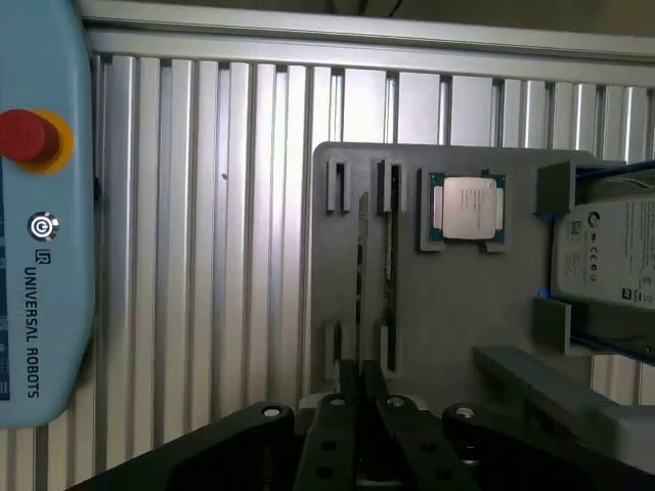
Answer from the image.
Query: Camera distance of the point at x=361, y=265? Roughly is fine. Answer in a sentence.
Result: Its depth is about 28 centimetres.
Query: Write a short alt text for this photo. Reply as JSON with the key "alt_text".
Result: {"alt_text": "Wrist camera view of a black gripper over a grey tray of computer parts on a ridged metal table"}
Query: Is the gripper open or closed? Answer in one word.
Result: Closed
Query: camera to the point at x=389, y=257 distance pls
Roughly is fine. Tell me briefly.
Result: Depth: 28 centimetres.
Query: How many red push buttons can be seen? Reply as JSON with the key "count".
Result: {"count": 1}
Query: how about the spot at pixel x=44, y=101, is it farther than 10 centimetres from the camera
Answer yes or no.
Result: yes
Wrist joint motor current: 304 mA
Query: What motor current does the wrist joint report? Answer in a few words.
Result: 304 mA
